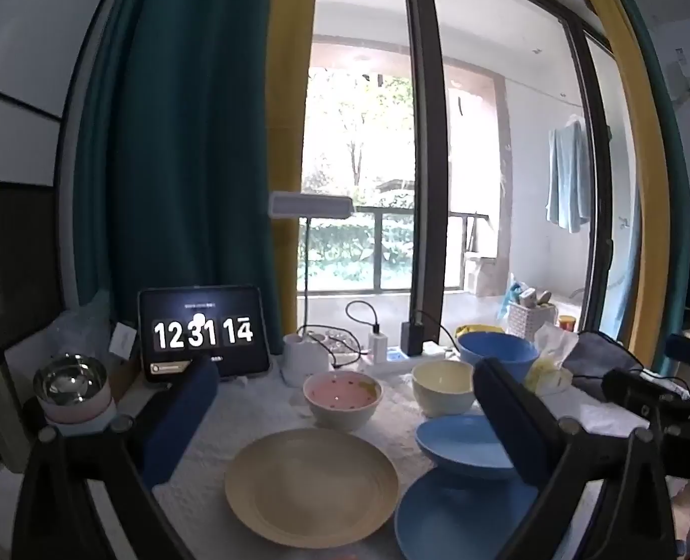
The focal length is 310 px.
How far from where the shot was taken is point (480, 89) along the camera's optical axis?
2046 mm

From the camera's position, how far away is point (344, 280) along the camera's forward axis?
229.7 centimetres

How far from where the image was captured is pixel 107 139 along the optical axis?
44.8 cm

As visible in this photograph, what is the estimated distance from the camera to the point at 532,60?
1.90 metres

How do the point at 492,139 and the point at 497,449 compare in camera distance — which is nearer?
the point at 497,449

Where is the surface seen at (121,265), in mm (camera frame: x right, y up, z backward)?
(-469, 27, -522)

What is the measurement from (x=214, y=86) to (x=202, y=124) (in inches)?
3.28

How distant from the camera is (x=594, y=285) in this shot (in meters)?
0.95

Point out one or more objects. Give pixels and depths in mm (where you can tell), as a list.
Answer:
- cream bowl [442,386]
- beige plate [312,486]: 301 mm
- pink-lined bowl [342,399]: 480 mm

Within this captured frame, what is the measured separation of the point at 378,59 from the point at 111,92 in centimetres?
208.3

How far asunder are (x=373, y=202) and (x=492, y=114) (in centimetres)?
133.3

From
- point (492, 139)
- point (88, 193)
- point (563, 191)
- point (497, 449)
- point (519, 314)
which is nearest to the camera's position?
point (497, 449)

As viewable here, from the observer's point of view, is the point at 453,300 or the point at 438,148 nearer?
the point at 438,148

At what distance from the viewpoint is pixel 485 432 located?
0.36 meters

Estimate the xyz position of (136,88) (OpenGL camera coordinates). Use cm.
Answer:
(-42.4, 38.8, -42.6)

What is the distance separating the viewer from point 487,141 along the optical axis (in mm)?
2157

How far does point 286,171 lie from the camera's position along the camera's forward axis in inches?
21.73

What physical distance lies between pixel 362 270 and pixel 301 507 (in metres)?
2.08
